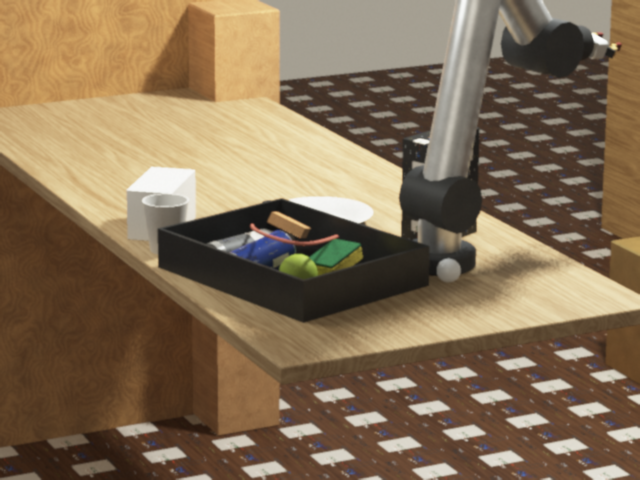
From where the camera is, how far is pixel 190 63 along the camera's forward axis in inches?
213.12

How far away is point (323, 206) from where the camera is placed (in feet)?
14.616

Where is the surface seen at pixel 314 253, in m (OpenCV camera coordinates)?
(-0.010, 0.025, 4.193)

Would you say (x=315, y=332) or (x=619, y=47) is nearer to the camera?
(x=315, y=332)

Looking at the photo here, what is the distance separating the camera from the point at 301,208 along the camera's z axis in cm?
424.0

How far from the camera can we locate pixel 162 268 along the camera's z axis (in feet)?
13.479

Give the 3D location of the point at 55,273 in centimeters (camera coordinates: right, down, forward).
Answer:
(-63.7, 8.1, 542.1)

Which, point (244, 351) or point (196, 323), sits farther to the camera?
point (196, 323)

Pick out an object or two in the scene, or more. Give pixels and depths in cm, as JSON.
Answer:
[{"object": "ball", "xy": [448, 270], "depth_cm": 402.1}]

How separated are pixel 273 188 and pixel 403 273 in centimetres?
70.4

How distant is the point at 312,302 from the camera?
3838 millimetres

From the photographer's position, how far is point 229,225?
4.204 m

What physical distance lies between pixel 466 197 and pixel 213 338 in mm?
1566

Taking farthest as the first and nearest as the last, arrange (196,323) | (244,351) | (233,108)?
(196,323), (233,108), (244,351)

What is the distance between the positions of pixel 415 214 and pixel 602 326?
1.388 ft

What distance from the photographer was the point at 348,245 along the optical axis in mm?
4047

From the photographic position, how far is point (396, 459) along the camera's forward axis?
17.814ft

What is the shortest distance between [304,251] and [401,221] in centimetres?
19.5
